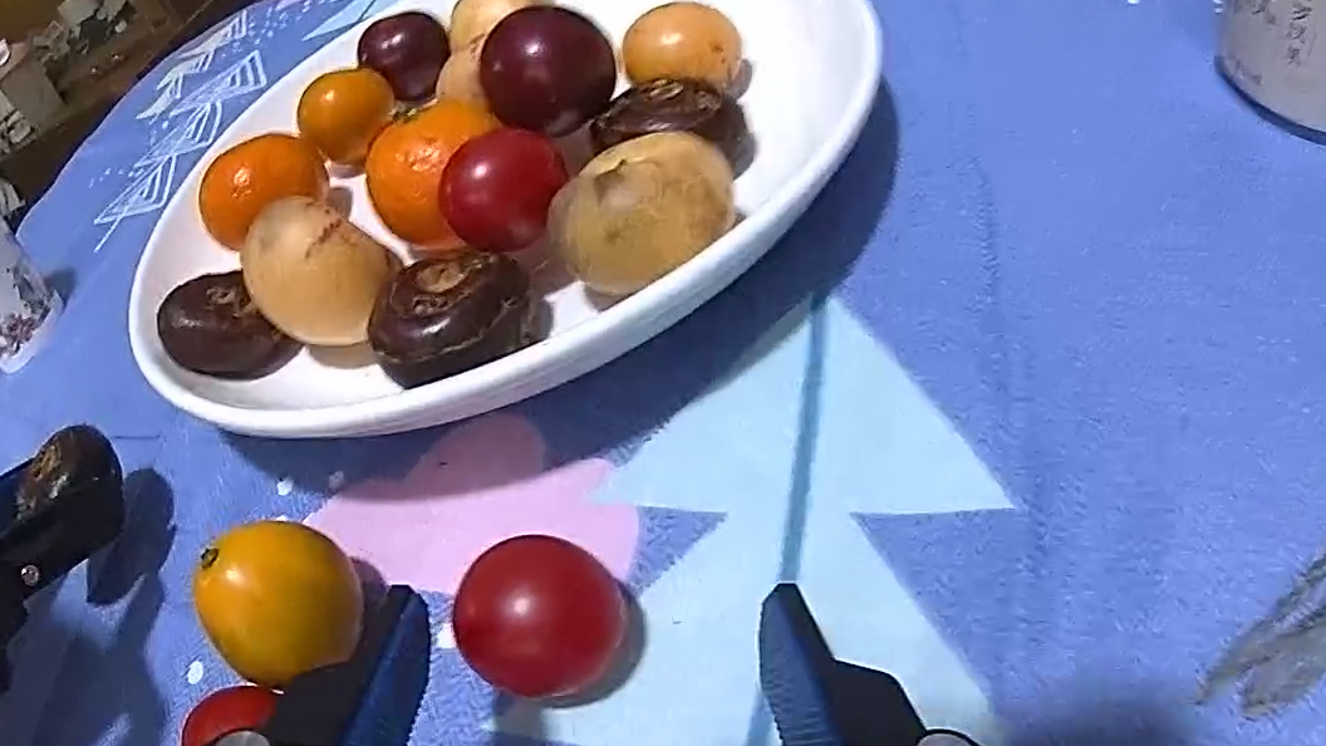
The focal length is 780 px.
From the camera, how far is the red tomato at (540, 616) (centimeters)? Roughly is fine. 13 centimeters
